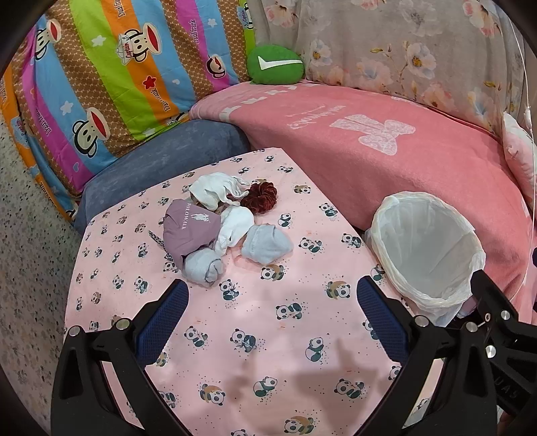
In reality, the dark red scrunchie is 6.3 cm wide.
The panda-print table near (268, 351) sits 22.3 cm from the camera.
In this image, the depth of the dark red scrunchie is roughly 37.3 cm.
